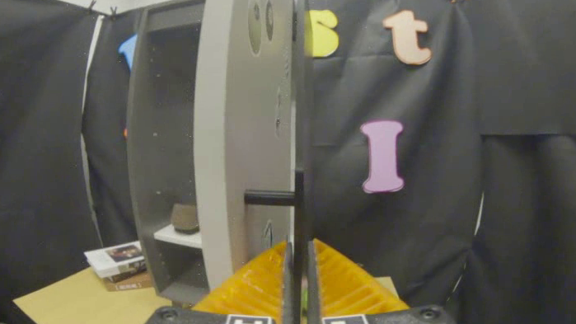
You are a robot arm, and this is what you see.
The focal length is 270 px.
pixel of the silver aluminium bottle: No silver aluminium bottle in view
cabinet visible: Y
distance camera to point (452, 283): 906 mm
